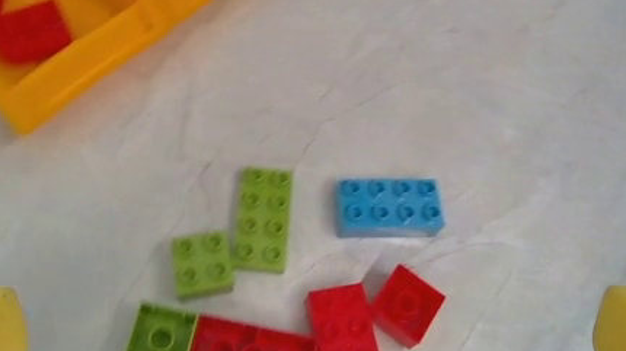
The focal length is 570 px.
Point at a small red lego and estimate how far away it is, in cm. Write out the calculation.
Pixel: (405, 309)
Opposite edges: (389, 332), (423, 281)
Size in the image = sqrt((423 - 389)^2 + (332 - 281)^2) = 61 px
Physical size ≈ 3.4 cm
Depth = focal length * physical size / size in the image = 570 * 3.4 / 61 = 31.8 cm
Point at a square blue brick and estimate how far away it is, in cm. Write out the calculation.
Pixel: (376, 207)
Opposite edges: (338, 208), (440, 208)
Size in the image = 440 - 338 = 102 px
Physical size ≈ 6.3 cm
Depth = focal length * physical size / size in the image = 570 * 6.3 / 102 = 35.2 cm
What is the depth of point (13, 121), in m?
0.328
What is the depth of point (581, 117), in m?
0.429
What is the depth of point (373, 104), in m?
0.410
